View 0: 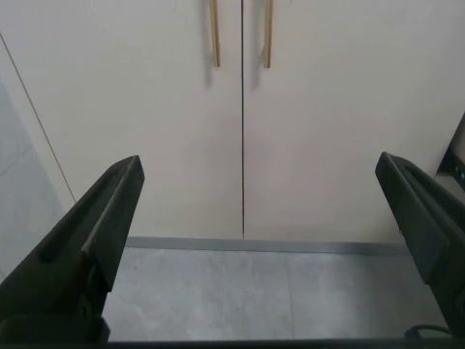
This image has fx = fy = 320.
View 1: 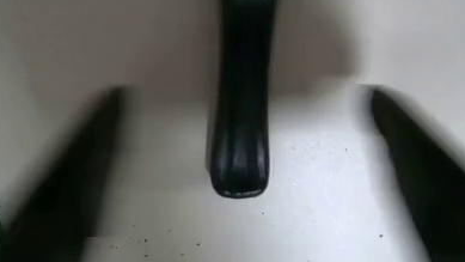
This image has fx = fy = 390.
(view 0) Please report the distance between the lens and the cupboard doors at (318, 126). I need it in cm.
61.9
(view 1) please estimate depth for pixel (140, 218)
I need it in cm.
17.1
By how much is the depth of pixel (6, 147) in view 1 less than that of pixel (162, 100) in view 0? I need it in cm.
45.1
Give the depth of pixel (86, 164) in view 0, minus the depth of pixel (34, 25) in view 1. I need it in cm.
58.1
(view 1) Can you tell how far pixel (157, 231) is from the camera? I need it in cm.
17.5
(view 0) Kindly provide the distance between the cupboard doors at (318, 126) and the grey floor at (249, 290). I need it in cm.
50.2
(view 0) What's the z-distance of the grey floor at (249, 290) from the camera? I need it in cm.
87.2
